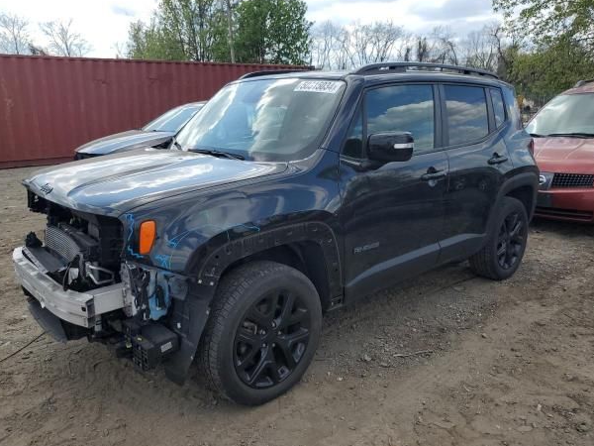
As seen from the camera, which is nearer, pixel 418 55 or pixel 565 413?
pixel 565 413

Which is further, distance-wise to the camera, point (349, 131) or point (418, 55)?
point (418, 55)

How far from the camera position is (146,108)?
13.4m

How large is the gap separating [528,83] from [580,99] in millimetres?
15354

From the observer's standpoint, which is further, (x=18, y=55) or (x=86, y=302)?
(x=18, y=55)

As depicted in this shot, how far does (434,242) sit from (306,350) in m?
1.45

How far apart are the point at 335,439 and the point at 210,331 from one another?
874 mm

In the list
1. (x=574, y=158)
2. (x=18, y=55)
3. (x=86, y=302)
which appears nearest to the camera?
(x=86, y=302)

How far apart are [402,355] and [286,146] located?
5.47 feet

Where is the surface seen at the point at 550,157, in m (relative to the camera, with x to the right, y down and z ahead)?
(3.34, -0.87, 6.48)

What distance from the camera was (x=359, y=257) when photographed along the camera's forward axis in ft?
10.5

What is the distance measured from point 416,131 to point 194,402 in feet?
7.90

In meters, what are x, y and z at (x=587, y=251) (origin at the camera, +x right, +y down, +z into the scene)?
(3.38, 0.33, 5.73)

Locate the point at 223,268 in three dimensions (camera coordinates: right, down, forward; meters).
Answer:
(-0.37, 0.23, 2.47)

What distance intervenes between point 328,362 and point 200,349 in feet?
3.49

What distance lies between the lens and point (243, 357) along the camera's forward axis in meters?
2.70

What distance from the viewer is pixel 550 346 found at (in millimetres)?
3580

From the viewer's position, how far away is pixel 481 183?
4133mm

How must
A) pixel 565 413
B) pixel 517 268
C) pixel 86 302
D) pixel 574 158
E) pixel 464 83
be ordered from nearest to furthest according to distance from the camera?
pixel 86 302 → pixel 565 413 → pixel 464 83 → pixel 517 268 → pixel 574 158

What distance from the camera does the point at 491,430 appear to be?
8.75 ft

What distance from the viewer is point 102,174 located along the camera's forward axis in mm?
2875

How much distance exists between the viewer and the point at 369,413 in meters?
2.80

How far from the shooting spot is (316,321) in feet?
9.78
